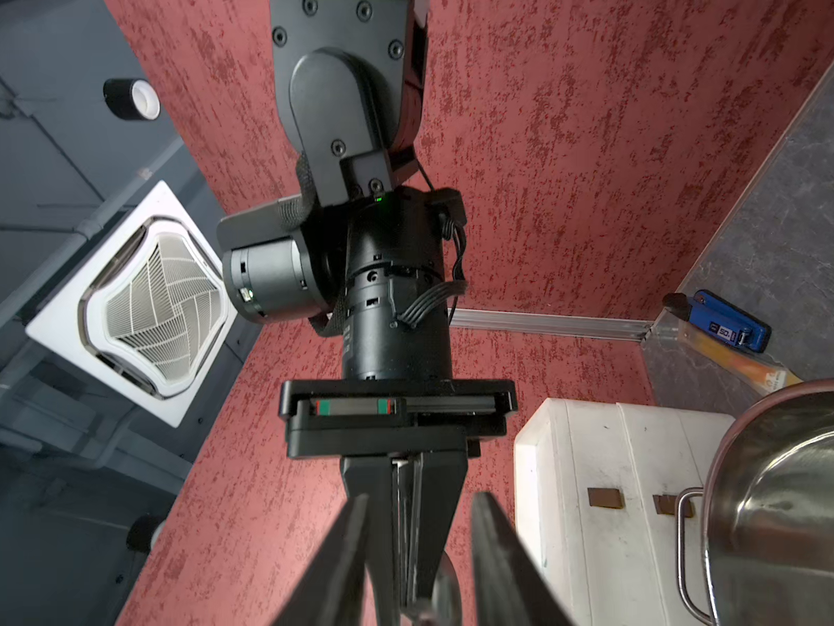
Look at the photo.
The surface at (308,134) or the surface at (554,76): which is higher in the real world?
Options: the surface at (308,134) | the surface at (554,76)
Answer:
the surface at (308,134)
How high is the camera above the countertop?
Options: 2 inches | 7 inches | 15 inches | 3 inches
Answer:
15 inches
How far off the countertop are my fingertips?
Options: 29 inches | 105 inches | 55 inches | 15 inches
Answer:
15 inches
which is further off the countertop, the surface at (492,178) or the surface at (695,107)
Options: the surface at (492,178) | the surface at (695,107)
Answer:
the surface at (492,178)
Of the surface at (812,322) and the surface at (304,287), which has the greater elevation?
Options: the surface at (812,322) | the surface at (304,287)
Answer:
the surface at (304,287)
